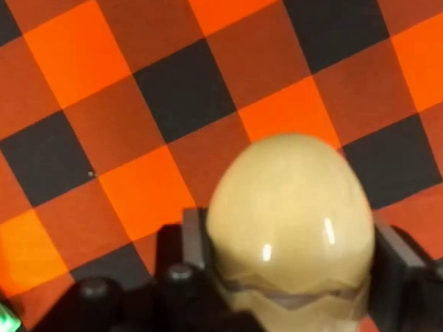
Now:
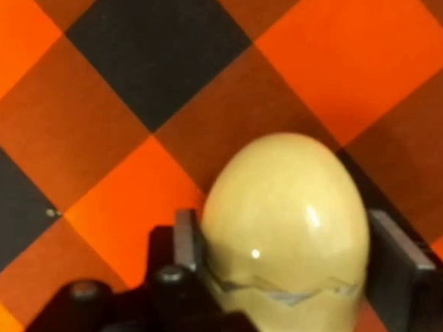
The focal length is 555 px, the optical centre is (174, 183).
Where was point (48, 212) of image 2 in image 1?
[89, 173]
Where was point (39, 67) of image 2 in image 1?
[111, 88]
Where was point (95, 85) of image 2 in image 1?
[141, 107]
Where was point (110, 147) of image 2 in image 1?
[139, 145]
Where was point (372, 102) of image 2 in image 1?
hidden
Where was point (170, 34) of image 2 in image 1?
[194, 92]
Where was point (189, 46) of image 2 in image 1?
[202, 102]
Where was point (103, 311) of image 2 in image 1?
on the gripper
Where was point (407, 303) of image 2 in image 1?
on the gripper
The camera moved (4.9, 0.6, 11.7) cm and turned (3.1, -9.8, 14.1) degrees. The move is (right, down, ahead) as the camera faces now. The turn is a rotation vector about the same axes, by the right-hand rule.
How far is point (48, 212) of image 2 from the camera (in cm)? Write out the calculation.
In image 1: (89, 173)
Lens distortion: small
Without the rotation = (89, 173) rotated by (-3.1, 9.8, -14.1) degrees = (187, 212)
Disparity in x = 187 - 48 = 139 px
Pixels from centre = 187 - 174 = 13 px
Depth = (focal length * move right - pixels from centre * move ahead) / disparity = (555 * 4.9 - 13 * 11.7) / 139 = (2719.5 - 152.1) / 139 = 2567.4 / 139 = 18.5 cm
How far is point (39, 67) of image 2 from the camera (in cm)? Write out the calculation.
In image 1: (111, 88)
Lens distortion: small
Without the rotation = (111, 88) rotated by (-3.1, 9.8, -14.1) degrees = (188, 125)
Disparity in x = 188 - 39 = 149 px
Pixels from centre = 188 - 174 = 14 px
Depth = (focal length * move right - pixels from centre * move ahead) / disparity = (555 * 4.9 - 14 * 11.7) / 149 = (2719.5 - 163.8) / 149 = 2555.7 / 149 = 17.2 cm
